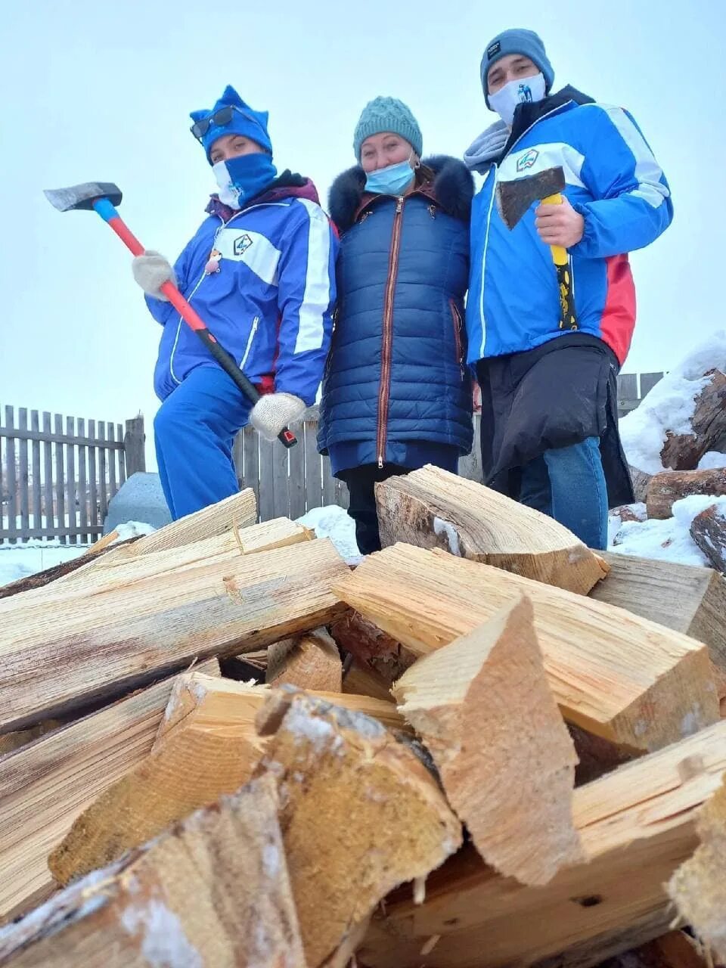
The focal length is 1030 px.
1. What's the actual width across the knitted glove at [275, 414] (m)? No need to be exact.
0.1
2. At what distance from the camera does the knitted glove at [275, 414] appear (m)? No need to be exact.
2.6
